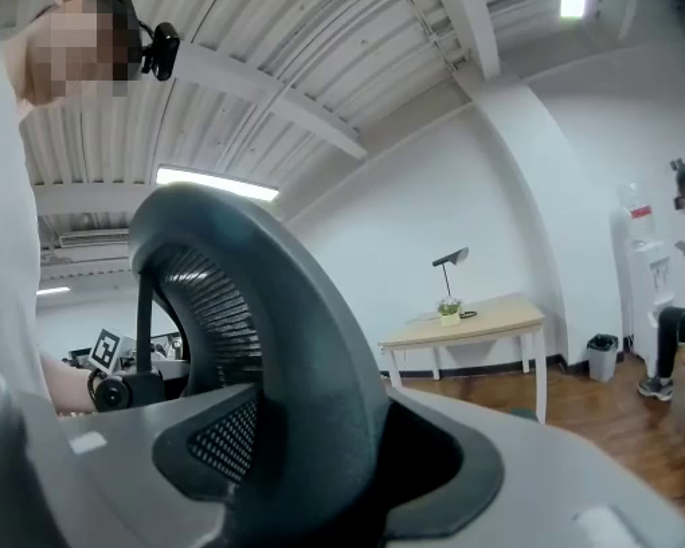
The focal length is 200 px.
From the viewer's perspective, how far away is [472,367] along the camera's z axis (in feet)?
5.562

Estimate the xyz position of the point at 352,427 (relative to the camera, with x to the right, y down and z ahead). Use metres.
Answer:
(0.004, 0.054, 0.060)

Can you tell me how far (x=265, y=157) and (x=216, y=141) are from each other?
0.590m

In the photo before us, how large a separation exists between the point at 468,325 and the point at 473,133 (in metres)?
1.790

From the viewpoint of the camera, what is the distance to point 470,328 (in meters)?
0.995

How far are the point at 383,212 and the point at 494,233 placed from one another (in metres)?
1.140

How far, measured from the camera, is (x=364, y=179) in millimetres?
2322

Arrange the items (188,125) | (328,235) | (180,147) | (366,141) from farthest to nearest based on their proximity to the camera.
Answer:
(328,235), (366,141), (180,147), (188,125)

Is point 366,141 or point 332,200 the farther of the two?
point 332,200

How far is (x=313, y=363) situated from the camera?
6.9 centimetres

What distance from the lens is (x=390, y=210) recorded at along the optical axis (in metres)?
2.177

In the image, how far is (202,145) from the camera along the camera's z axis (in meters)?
1.560

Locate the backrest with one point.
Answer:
[285,396]

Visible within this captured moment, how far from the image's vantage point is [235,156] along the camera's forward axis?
1.656 meters

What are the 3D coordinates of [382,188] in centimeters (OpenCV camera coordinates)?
(45.1, -96.0, 221.0)

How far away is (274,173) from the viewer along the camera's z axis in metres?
2.436

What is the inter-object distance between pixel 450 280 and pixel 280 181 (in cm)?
244.2

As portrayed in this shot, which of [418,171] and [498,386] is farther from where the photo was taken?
[418,171]
